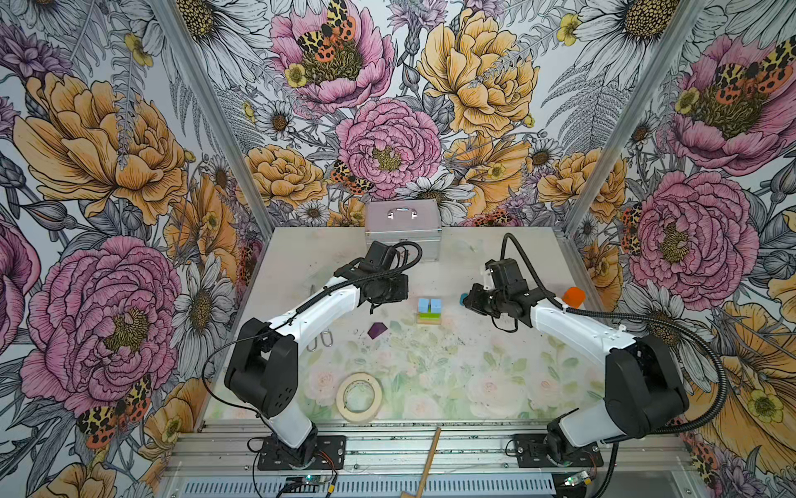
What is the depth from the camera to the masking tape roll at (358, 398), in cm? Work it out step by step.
Edges: (340, 380), (375, 415)
Physical size ≈ 12.6 cm
Size in the image = √((375 - 340)² + (415 - 380)²) = 49 px
Focal length ≈ 310 px
Depth = focal length × physical size / size in the image = 310 × 12.6 / 49 = 79.7 cm
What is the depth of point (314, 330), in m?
0.520
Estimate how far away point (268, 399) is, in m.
0.452
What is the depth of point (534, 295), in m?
0.653
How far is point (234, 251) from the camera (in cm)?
102.0
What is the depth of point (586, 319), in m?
0.551
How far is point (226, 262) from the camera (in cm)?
96.9
